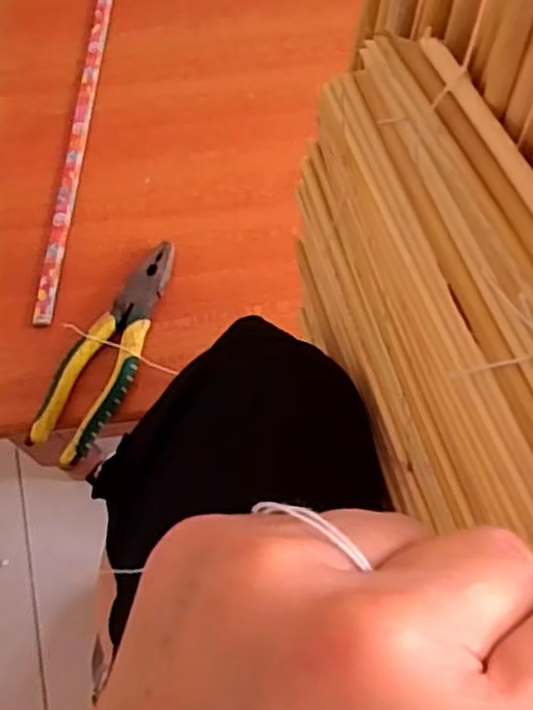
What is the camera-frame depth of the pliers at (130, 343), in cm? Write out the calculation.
Edges: (171, 243), (32, 446)
Physical size parallel to the image plane ≈ 19.3 cm
Apparent size = sqrt((171 - 32)^2 + (446 - 243)^2) = 246 px
Focal length ≈ 730 px
Distance = focal length * physical size / apparent size = 730 * 19.3 / 246 = 57.3 cm
